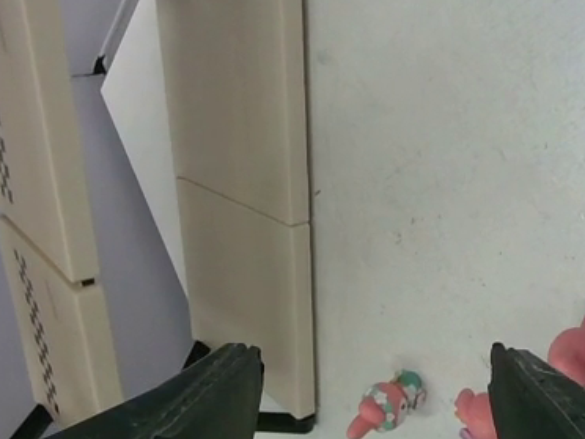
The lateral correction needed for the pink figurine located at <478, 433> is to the right.
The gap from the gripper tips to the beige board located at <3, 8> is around 16.9 inches.
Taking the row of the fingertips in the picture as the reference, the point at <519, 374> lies below it.
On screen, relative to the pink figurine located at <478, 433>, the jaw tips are higher.
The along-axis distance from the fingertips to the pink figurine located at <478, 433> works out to 3.5 inches.
